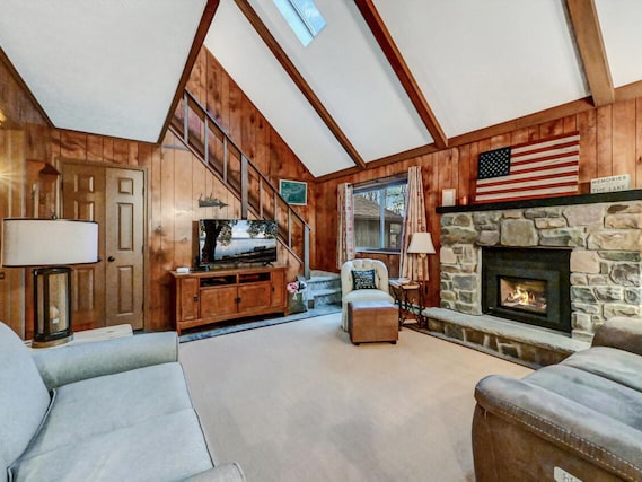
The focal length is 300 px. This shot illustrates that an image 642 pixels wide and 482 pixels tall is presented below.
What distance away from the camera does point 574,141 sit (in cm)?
278

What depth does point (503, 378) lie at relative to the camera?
1226 mm

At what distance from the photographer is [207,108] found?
5.30 m

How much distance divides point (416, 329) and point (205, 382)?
2508mm

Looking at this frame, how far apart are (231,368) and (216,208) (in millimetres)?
2490

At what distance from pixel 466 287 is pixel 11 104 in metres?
4.62

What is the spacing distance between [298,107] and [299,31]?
1201mm

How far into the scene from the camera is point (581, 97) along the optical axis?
2.71 meters

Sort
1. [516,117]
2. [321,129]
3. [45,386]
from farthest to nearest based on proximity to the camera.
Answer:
1. [321,129]
2. [516,117]
3. [45,386]

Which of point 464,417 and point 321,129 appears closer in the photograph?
point 464,417

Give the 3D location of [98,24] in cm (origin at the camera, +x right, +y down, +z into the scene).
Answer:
(-144, -141, 204)

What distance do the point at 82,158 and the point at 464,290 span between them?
15.9 ft

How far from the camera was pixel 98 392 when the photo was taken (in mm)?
1454

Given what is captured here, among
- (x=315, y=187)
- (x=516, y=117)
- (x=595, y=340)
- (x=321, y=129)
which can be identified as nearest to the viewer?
(x=595, y=340)

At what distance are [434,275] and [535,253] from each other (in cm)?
127

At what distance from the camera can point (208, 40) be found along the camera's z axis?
16.7 feet

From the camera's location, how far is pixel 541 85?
2.82m

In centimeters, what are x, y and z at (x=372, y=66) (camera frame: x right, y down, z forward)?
(65, -217, 370)

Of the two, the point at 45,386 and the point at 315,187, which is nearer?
the point at 45,386

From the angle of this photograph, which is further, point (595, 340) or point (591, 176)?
point (591, 176)

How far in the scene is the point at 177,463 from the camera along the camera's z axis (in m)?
0.98

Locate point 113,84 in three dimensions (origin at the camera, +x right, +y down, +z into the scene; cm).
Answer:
(-174, -132, 264)

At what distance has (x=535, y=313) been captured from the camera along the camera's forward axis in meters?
3.10
